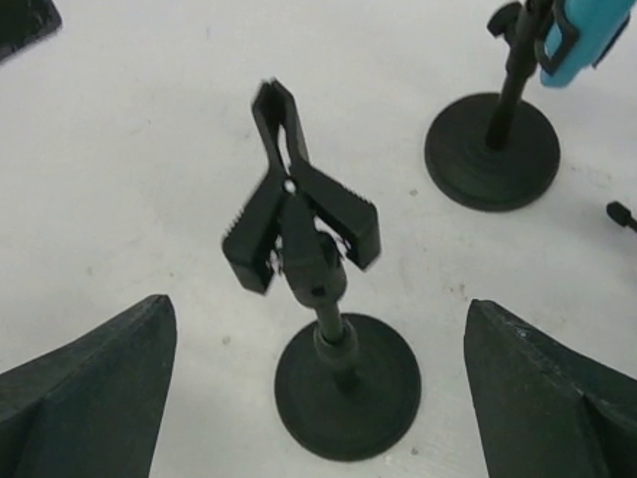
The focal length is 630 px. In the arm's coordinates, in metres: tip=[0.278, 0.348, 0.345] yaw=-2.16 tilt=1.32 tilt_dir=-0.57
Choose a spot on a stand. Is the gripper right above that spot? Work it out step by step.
Stand: pixel (345, 433)
Going straight down, the gripper lands at: (365, 456)
Error right in the image ≈ -0.014 m
Error up in the image ≈ 0.015 m
Image right, in the arm's axes = (cos(yaw), sin(yaw)) = (cos(-2.16), sin(-2.16)) = (-0.556, -0.831)
Image up, in the arm's axes = (-sin(yaw), cos(yaw)) = (0.831, -0.556)
Move = error right × image right + error up × image up = -0.014 × (-0.556, -0.831) + 0.015 × (0.831, -0.556) = (0.020, 0.003) m
Goal = tip + move = (0.278, 0.348) + (0.020, 0.003) = (0.298, 0.351) m
Distance to move = √(0.020² + 0.003²) = 0.02022 m
Lined up (within 0.02 m)? 0.02022 ≥ 0.02, so no
